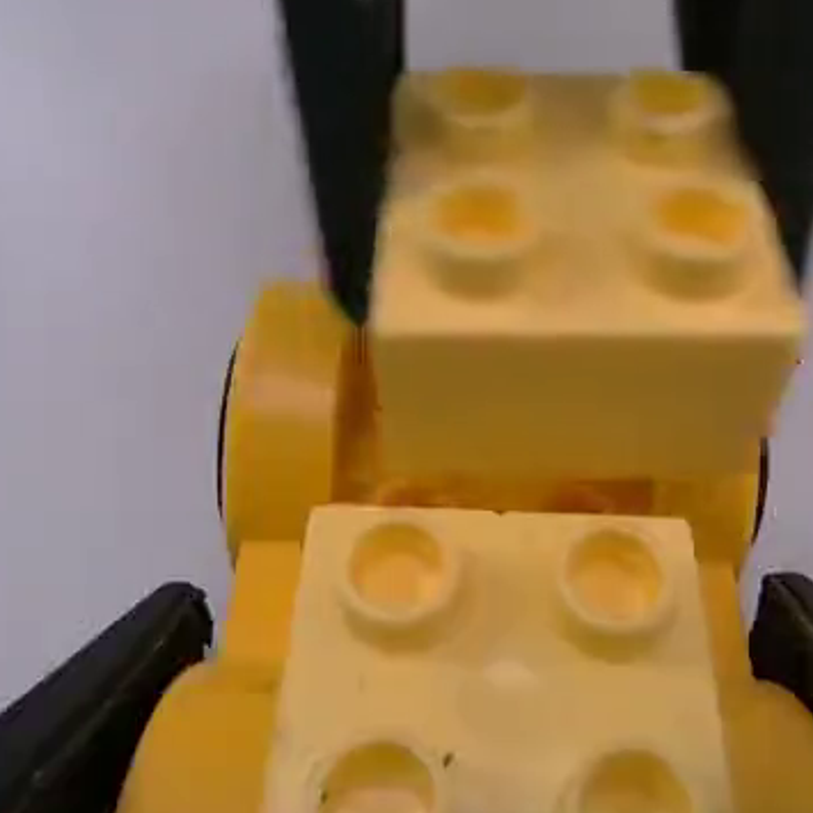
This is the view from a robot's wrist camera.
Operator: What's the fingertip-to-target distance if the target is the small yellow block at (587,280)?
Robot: 43 millimeters
